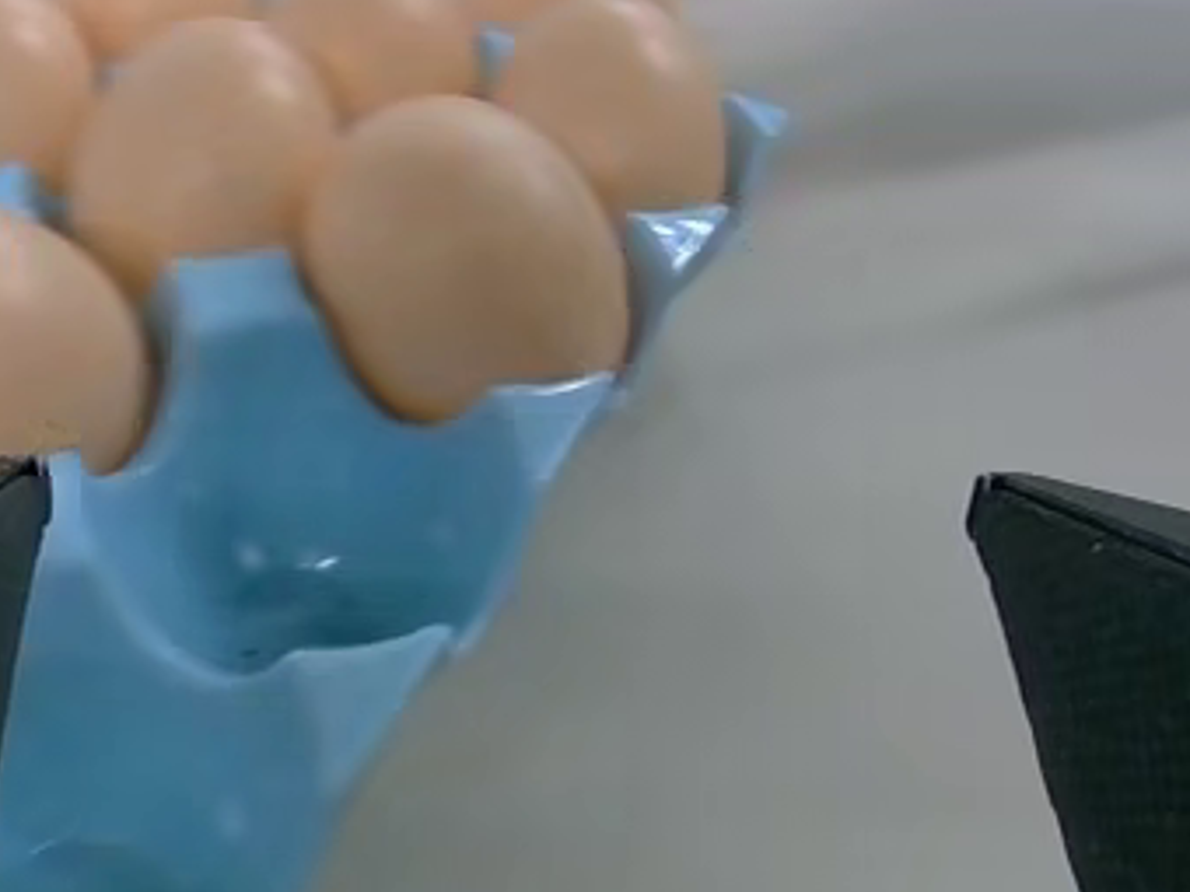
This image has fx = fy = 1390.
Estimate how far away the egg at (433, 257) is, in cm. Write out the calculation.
Physical span ≈ 4.0 cm
Edge pixels: (313, 294), (601, 208)
Span in the image = √((601 - 313)² + (294 - 208)²) = 301 px
Depth = focal length · physical span / span in the image = 1390 · 4.0 / 301 = 18.5 cm
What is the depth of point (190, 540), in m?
0.172
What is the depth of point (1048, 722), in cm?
9.3
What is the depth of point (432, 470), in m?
0.175
